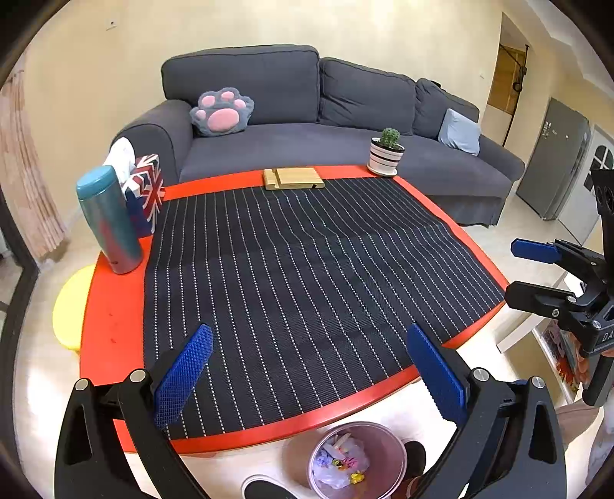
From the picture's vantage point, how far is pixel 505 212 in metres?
1.761

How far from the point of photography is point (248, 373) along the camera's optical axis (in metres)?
0.219

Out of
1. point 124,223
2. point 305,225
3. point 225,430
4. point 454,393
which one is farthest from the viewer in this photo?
point 305,225

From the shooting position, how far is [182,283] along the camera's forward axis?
0.285 metres

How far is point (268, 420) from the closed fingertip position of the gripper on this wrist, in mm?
137

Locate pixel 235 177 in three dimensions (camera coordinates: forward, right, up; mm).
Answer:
(509, -172, 193)

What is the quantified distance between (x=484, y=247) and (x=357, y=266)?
1415 mm

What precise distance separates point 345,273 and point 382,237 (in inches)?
4.59

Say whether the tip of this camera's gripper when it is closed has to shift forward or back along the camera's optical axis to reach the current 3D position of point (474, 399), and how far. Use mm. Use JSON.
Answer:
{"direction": "back", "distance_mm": 77}

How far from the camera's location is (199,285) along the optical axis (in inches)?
11.31

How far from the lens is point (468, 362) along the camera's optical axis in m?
0.703

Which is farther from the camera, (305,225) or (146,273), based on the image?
(305,225)

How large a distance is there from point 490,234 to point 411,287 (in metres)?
1.611

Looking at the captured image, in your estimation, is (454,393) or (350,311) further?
(350,311)

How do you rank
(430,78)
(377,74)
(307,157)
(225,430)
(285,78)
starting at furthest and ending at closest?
(430,78), (377,74), (285,78), (307,157), (225,430)

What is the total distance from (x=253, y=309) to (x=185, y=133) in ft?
2.565

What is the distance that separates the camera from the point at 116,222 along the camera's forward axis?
0.238m

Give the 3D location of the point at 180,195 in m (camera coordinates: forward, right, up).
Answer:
(0.437, -0.275, 0.137)

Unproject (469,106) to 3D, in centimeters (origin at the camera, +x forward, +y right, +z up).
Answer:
(122.7, 124.5, 120.0)

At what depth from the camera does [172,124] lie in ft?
1.871

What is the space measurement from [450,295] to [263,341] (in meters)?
0.286

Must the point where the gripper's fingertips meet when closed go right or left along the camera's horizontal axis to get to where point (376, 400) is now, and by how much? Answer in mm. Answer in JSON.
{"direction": "right", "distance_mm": 71}

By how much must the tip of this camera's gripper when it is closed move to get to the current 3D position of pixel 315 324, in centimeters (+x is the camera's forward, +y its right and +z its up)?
(14.0, 0.7, -4.0)

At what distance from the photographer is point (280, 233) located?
37.8cm

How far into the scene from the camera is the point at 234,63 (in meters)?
0.740

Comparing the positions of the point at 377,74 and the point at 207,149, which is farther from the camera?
the point at 377,74

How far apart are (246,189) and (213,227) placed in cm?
14.3
